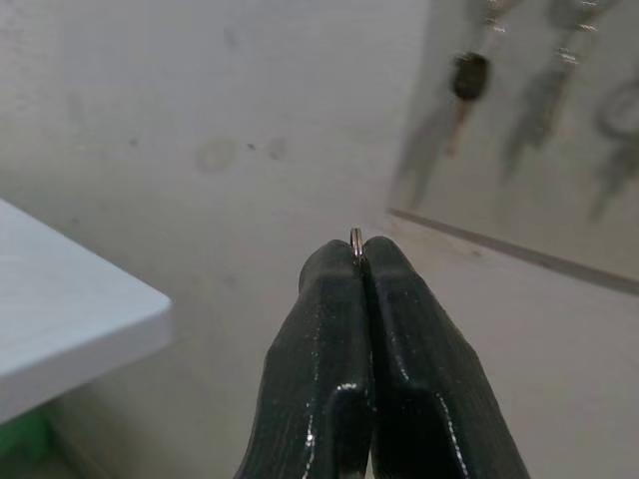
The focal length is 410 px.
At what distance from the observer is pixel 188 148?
522 mm

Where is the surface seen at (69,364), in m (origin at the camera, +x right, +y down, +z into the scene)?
(-0.192, 0.100, 0.312)

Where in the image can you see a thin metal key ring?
[355, 238]

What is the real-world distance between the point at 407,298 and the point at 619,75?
0.916 ft

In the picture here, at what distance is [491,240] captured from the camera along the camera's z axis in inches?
12.96

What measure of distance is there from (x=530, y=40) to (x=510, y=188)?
102 mm

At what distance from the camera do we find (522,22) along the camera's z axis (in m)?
0.28

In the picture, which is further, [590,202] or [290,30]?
[290,30]

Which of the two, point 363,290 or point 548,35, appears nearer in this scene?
point 363,290

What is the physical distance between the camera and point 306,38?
396 mm

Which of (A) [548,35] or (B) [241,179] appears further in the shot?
(B) [241,179]

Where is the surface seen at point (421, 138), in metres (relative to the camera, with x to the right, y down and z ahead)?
(0.086, -0.081, 0.344)

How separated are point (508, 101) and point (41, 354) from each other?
1.299ft

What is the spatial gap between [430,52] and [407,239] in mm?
158

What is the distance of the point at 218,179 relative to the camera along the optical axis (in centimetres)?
50.4

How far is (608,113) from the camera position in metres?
0.27

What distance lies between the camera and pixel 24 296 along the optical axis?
0.38 meters

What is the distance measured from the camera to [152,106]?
0.55 metres
